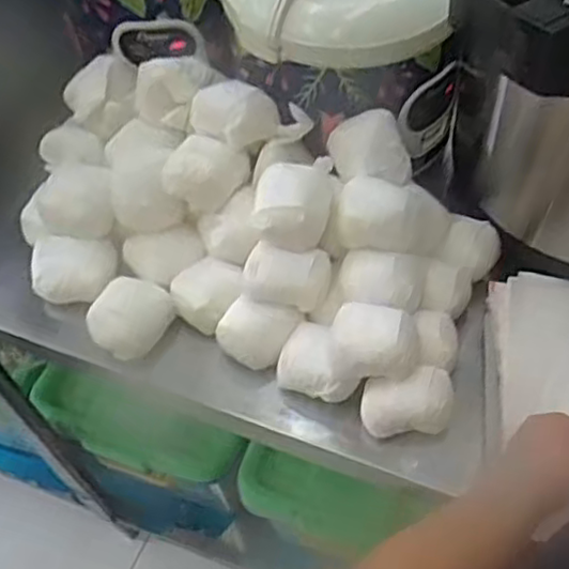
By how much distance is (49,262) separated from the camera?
795 mm

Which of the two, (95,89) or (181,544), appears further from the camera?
(181,544)

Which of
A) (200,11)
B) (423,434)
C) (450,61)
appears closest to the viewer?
(423,434)

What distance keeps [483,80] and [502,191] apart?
0.114 m

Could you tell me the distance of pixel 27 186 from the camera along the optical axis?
3.246 ft

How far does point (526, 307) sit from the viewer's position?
28.49 inches

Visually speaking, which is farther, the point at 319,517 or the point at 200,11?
the point at 319,517

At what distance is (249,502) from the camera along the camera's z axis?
1065 millimetres

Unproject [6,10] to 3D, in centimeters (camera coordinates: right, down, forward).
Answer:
(-28.6, -28.3, 85.5)

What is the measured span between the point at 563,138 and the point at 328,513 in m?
0.635

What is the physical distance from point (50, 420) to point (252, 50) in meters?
0.721

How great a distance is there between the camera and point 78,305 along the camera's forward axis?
80.6cm

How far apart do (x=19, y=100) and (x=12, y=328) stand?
28.4cm

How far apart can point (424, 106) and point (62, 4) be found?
0.397 meters

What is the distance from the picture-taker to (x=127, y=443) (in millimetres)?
1173

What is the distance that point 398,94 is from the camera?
745 mm

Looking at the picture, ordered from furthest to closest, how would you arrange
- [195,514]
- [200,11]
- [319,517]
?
1. [195,514]
2. [319,517]
3. [200,11]

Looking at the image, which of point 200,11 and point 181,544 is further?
point 181,544

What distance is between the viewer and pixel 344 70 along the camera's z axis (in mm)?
720

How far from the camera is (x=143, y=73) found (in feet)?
2.722

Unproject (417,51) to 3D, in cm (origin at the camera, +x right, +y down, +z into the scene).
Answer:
(12.9, -21.9, 71.4)

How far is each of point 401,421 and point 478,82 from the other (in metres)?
0.365

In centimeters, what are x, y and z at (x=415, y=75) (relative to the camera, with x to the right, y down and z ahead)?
(13.1, -20.3, 73.5)
